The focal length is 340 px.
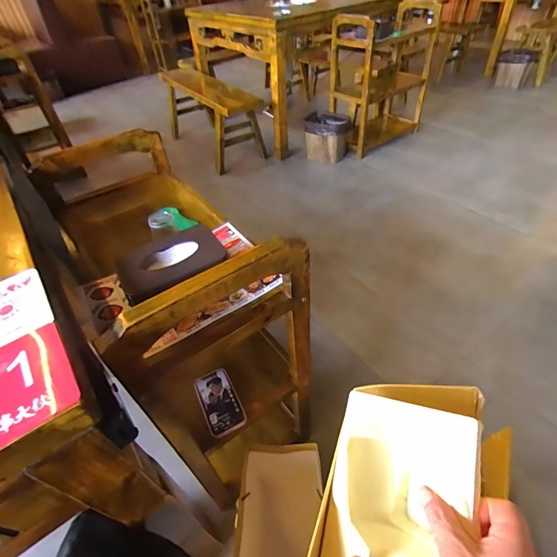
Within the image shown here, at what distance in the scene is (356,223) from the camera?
63.38 inches

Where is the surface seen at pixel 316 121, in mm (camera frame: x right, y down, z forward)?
(210, -876, 1909)

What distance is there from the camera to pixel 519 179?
1703 mm

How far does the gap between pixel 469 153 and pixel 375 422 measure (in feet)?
6.66

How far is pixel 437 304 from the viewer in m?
1.25

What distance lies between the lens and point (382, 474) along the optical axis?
379mm

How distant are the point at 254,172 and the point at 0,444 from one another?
185.2 centimetres

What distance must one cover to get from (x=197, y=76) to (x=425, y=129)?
1505 mm

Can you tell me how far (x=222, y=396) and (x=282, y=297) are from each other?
30.3cm

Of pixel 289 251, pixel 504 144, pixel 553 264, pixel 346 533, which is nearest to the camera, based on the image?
pixel 346 533

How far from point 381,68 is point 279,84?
766mm

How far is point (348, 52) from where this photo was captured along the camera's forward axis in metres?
1.97

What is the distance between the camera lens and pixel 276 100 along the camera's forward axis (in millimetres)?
1807

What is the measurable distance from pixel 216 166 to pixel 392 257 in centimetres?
112.2

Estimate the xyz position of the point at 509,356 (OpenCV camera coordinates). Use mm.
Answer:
(688, 233, 1016)

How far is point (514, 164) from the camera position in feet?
5.94

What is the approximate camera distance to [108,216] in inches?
28.22

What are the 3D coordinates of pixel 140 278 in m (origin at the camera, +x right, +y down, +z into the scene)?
(-0.198, 0.000, 0.490)

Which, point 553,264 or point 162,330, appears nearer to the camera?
point 162,330

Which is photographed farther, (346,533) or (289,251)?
(289,251)

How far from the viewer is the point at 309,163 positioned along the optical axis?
1997mm

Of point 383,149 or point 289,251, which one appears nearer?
point 289,251

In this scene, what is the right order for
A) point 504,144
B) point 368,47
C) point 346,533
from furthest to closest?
point 504,144
point 368,47
point 346,533
